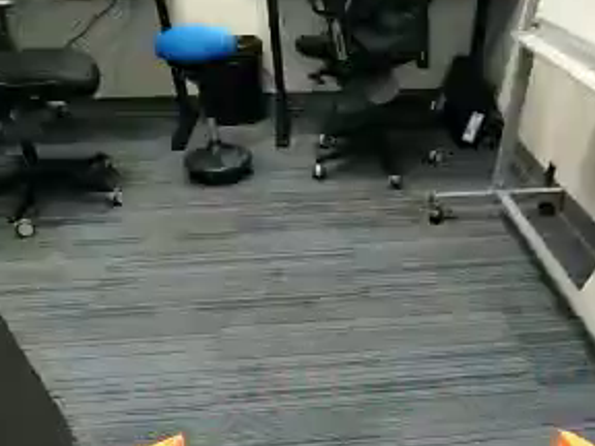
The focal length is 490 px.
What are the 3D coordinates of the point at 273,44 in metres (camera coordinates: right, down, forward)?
(-0.113, -0.928, 2.968)

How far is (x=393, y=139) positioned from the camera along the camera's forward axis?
286.4 centimetres

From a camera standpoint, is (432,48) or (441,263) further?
(432,48)

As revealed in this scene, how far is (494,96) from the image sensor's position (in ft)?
9.088

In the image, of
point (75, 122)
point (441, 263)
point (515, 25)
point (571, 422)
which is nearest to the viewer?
point (571, 422)

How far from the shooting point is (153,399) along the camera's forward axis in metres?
1.320

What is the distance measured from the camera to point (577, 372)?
1.269 m

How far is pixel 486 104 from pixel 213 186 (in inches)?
57.68

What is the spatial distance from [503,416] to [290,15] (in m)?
2.549

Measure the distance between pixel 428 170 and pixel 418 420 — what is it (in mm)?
1547

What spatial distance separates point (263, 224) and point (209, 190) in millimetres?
407

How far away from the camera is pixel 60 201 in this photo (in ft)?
7.887

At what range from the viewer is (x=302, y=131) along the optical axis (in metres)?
3.028

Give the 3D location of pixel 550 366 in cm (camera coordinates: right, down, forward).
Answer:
(72.5, 40.1, 129.4)

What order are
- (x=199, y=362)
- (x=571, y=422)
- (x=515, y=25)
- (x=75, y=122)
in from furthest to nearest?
(x=75, y=122)
(x=515, y=25)
(x=199, y=362)
(x=571, y=422)

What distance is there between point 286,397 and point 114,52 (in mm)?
2577

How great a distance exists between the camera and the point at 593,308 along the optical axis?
1408 millimetres

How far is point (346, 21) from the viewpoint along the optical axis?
6.958 ft

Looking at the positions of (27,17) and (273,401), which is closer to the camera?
(273,401)

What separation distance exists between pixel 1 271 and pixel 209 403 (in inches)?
42.64

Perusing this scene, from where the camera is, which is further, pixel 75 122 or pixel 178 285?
pixel 75 122

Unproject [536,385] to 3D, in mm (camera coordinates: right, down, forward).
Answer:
(660, 439, 1244)

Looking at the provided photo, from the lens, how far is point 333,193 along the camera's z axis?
7.631 ft
